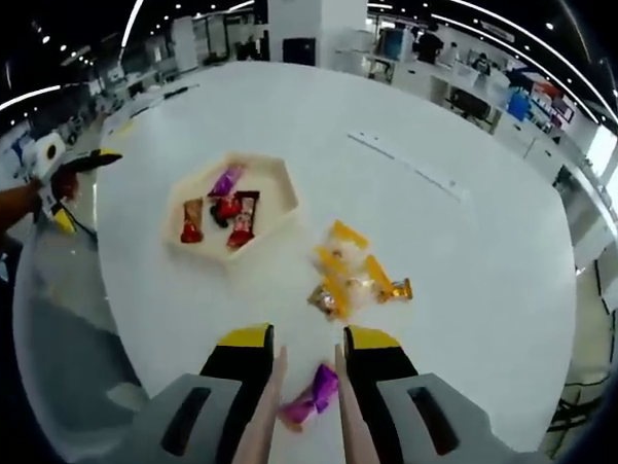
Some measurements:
[INFO] estimated depth of the spot at (311, 96): 64.3 cm
[INFO] d(the spot at (195, 101), the spot at (311, 96)): 48.0 cm
[INFO] the spot at (235, 176) / the spot at (324, 55) distance: 277.4 cm
